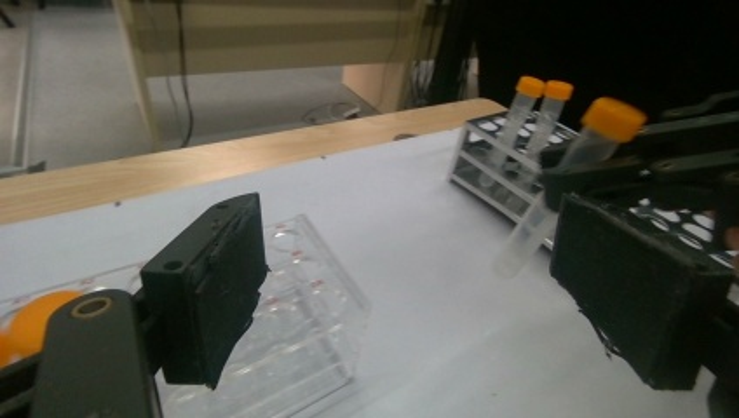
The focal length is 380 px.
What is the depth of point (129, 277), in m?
0.182
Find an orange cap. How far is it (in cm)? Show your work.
Pixel: (612, 117)
Opposite edges: (590, 107), (636, 130)
Span in the image = √((636 - 590)² + (130 - 107)²) = 51 px
True span ≈ 2.0 cm
Distance = focal length · true span / span in the image = 380 · 2.0 / 51 = 14.9 cm
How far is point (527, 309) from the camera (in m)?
0.295
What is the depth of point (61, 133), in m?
1.580
